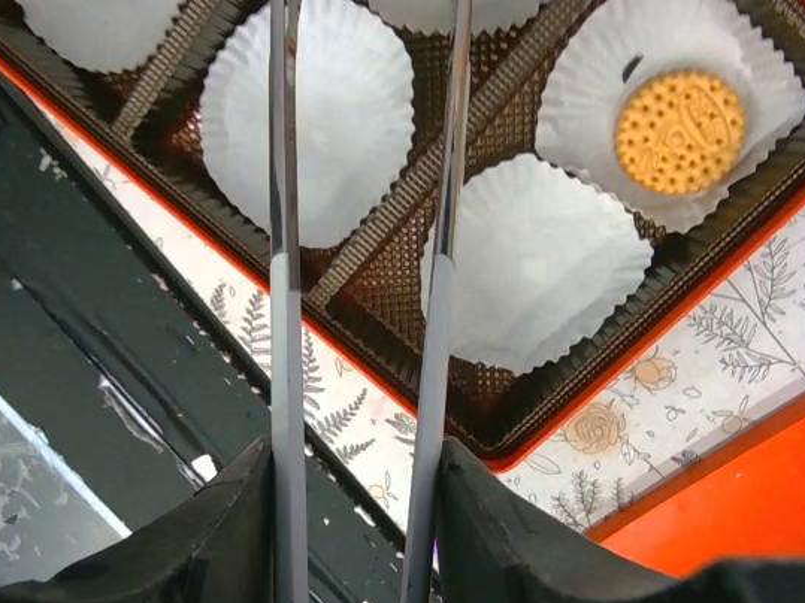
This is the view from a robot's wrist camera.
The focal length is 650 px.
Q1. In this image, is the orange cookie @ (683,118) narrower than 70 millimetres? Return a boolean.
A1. True

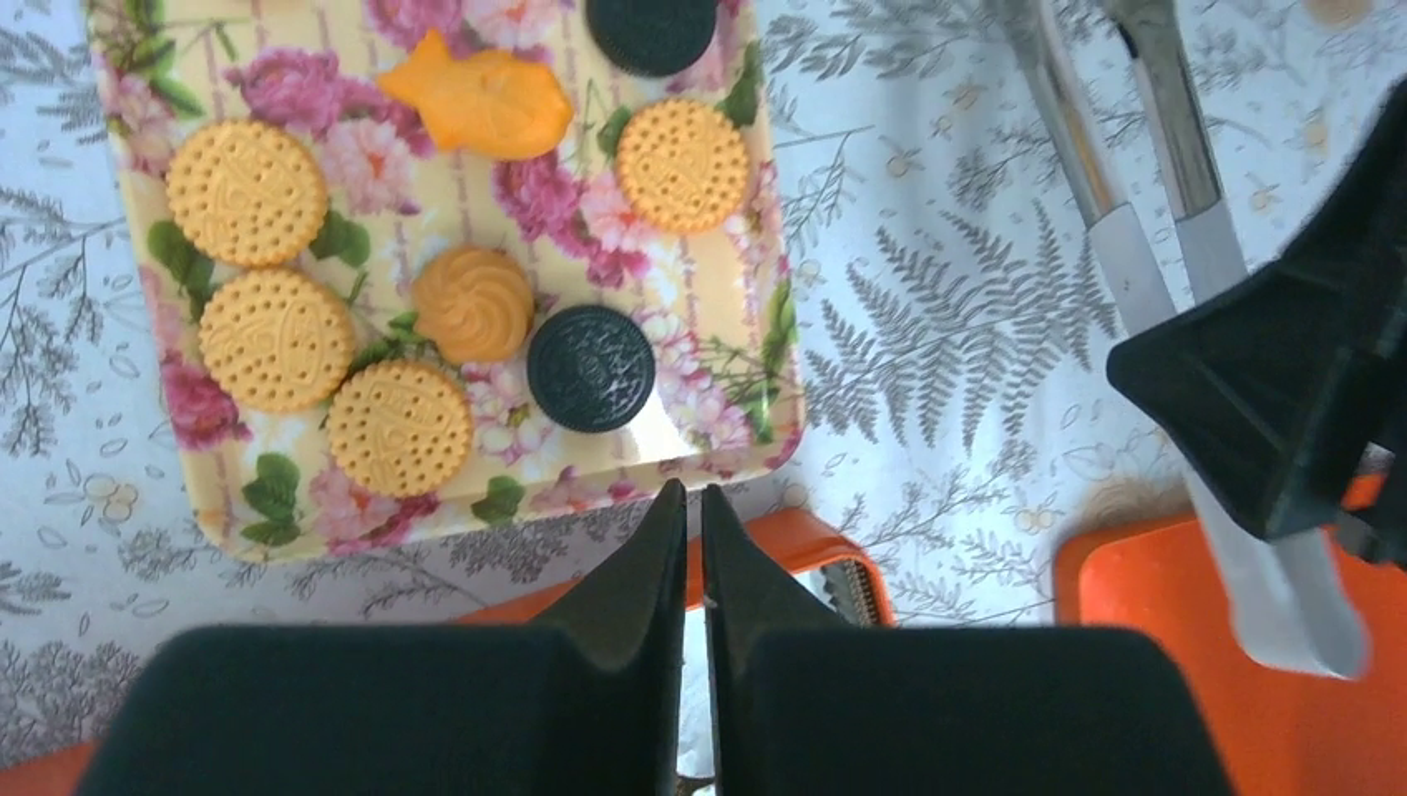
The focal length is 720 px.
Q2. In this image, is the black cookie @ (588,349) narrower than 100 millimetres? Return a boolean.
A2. True

